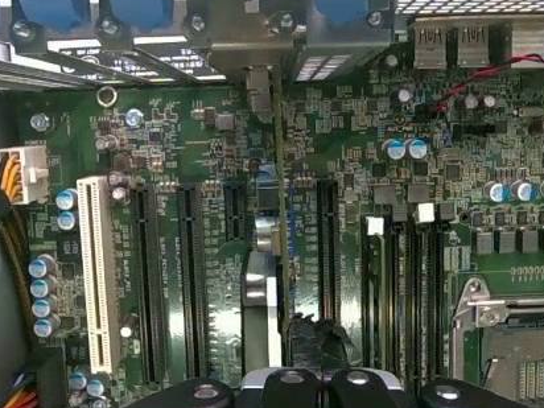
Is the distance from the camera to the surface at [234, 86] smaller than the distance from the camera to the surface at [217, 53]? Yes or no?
no
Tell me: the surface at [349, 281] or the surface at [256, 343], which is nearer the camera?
The surface at [256, 343] is closest.
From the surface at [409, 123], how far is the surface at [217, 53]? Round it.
Around 13 cm.
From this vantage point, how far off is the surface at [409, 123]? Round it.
Around 23 cm.
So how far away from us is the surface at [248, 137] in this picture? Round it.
Around 23 cm.
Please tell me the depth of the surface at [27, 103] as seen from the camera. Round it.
Estimated at 23 cm.
